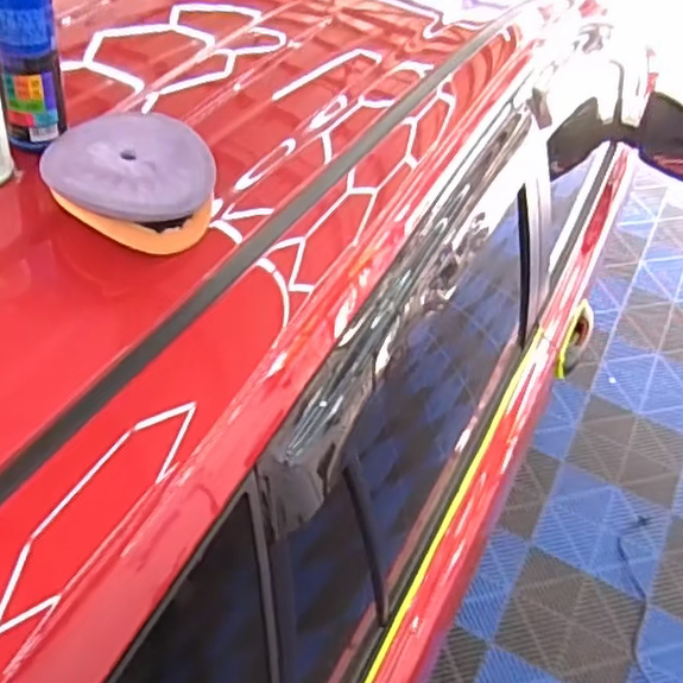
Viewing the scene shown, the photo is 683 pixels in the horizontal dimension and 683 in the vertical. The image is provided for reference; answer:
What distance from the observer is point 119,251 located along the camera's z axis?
63.9cm

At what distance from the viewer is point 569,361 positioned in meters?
1.60

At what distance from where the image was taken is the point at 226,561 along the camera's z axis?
1.883 feet

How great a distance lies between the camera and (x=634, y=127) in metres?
2.12

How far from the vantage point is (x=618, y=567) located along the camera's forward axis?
254.6 centimetres

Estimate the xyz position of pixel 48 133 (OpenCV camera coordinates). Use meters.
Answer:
(-0.285, -0.201, 0.711)

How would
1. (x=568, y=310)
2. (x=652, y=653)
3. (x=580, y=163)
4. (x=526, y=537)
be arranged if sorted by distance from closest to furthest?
(x=568, y=310) → (x=580, y=163) → (x=652, y=653) → (x=526, y=537)

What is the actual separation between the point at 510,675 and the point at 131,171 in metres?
2.07

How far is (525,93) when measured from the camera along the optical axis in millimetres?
1153

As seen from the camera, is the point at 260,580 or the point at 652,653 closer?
the point at 260,580

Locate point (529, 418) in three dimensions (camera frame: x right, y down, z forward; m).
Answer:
(0.359, 0.150, 1.449)

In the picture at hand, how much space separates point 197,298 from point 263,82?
220.8 cm

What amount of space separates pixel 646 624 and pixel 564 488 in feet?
1.69

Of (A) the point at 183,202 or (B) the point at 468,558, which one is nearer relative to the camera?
(A) the point at 183,202

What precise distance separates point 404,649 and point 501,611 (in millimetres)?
1547

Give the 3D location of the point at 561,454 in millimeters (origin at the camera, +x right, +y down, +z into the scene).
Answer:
(813, 422, 2799)

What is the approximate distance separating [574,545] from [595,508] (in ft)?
0.58

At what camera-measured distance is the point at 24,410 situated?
0.56m

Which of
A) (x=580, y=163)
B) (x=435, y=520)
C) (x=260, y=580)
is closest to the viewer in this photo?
(x=260, y=580)

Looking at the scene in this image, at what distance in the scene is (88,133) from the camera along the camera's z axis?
668mm

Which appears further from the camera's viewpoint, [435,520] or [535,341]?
[535,341]

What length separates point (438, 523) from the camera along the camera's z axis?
3.541 ft

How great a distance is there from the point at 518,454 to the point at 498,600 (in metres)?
1.18
